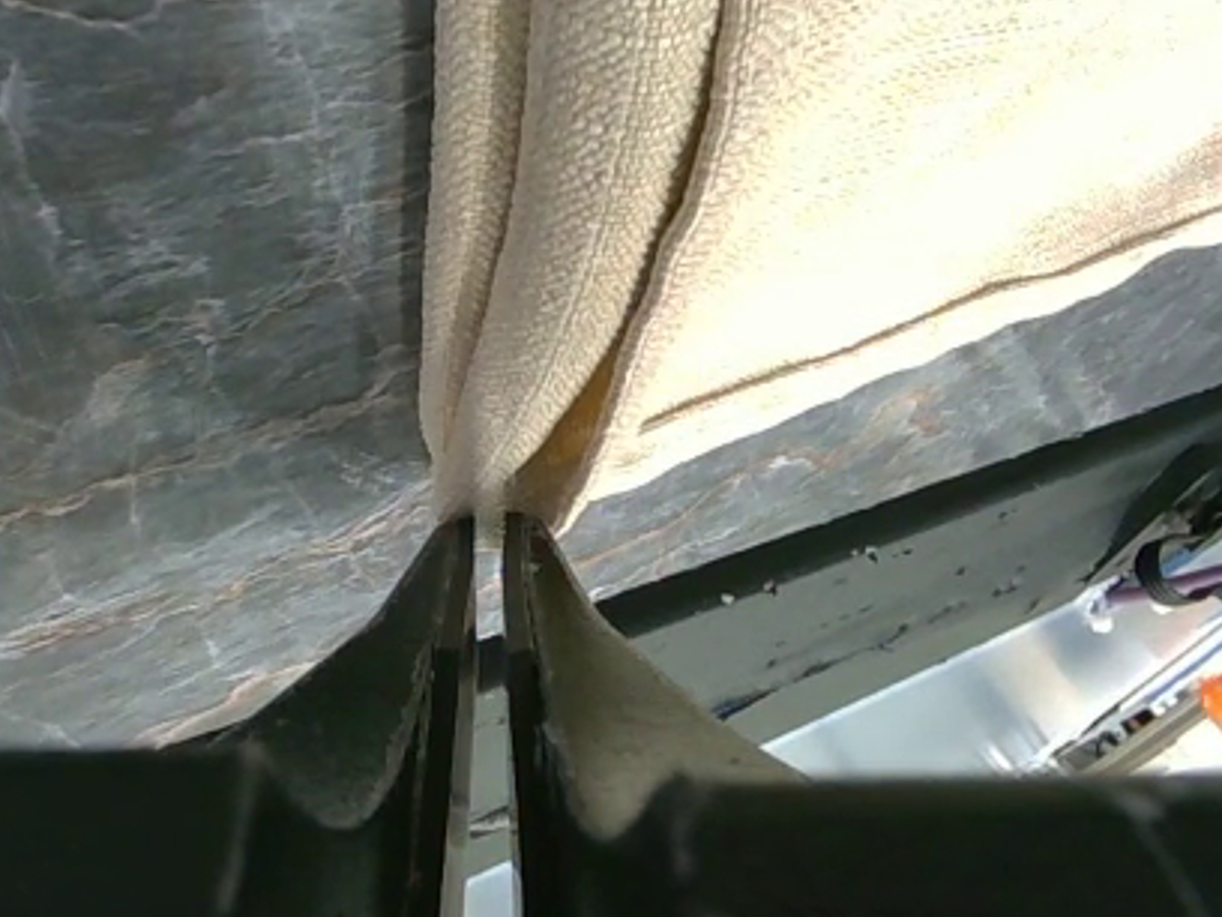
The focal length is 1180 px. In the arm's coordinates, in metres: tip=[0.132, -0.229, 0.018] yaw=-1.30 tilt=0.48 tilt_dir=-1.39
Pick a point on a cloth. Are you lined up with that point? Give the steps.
Cloth: pixel (885, 7)
Where the gripper would land: (481, 538)
Offset right in the picture: about 0.043 m
Offset up in the picture: about 0.065 m
Picture right, in the arm's axes = (cos(yaw), sin(yaw)) = (cos(-1.30), sin(-1.30)) = (0.267, -0.964)
Picture up, in the arm's axes = (-sin(yaw), cos(yaw)) = (0.964, 0.267)
Move = offset right * picture right + offset up * picture up = 0.043 * (0.267, -0.964) + 0.065 * (0.964, 0.267) = (0.074, -0.024) m
Goal = tip + move = (0.132, -0.229) + (0.074, -0.024) = (0.206, -0.253) m
Length of the move = sqrt(0.074^2 + (-0.024)^2) = 0.078 m
Lined up (within 0.02 m)? 0.078 >= 0.02, so no
